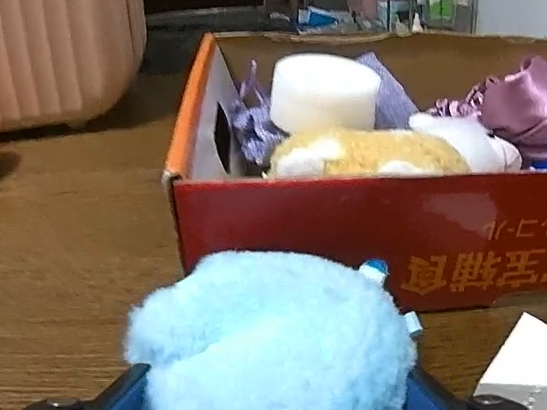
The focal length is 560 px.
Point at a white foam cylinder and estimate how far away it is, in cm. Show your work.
Position in the image: (326, 91)
Endpoints: (270, 94), (377, 94)
Size in pixels = 377 - 270 = 107 px
Real size: about 5.9 cm
Depth = focal length * real size / size in pixels = 560 * 5.9 / 107 = 30.9 cm
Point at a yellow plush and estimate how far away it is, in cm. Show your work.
Position in the image: (363, 153)
Endpoints: (271, 155), (457, 150)
Size in pixels = sqrt((457 - 271)^2 + (155 - 150)^2) = 186 px
Real size: about 8.7 cm
Depth = focal length * real size / size in pixels = 560 * 8.7 / 186 = 26.2 cm
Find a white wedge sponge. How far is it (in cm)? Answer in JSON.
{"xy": [534, 375], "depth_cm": 17.8}
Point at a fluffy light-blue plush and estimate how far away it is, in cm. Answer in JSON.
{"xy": [274, 375], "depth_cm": 13.2}
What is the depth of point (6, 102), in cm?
39.7
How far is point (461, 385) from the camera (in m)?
0.203
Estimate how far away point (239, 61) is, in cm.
39.2
